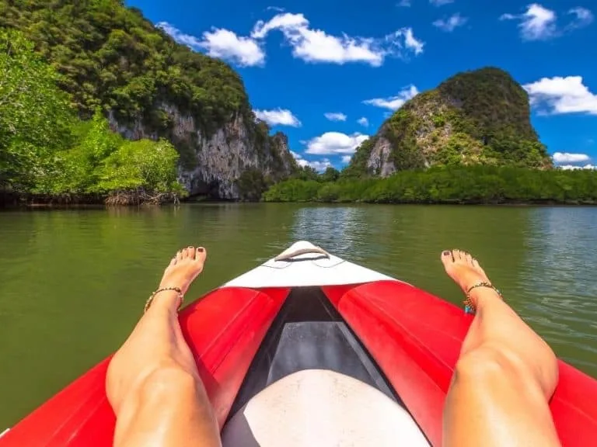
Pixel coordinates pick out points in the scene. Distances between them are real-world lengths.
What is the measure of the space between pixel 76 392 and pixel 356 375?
1434 millimetres

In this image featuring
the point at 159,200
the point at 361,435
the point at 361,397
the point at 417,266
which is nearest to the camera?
the point at 361,435

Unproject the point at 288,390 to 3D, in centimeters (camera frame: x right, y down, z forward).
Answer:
(-5, 84, 190)

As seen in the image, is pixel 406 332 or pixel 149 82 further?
pixel 149 82

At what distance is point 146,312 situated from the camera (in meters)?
1.77

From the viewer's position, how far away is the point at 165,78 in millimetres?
49525

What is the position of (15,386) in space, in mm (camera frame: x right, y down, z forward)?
(-1700, 983, 2337)

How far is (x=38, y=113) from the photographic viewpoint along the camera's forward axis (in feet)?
56.5

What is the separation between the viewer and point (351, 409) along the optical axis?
1735 millimetres

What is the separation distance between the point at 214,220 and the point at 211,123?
48531 millimetres

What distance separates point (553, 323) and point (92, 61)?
4628cm

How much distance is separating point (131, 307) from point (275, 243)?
5.72 meters

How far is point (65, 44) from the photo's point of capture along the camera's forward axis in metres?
37.5

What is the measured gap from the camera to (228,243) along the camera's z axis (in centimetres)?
945

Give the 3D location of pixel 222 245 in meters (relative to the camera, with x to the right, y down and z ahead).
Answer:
(-1.78, 0.53, 9.00)

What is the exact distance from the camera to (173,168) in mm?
36712

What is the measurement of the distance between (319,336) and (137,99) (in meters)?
49.2

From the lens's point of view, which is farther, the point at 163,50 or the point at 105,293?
the point at 163,50

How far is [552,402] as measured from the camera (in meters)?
1.14

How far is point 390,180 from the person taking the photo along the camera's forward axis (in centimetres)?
7001

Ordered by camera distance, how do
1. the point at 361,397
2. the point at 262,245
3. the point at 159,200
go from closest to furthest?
the point at 361,397 → the point at 262,245 → the point at 159,200

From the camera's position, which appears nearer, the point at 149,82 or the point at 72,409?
the point at 72,409

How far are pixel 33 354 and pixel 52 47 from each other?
43092 mm
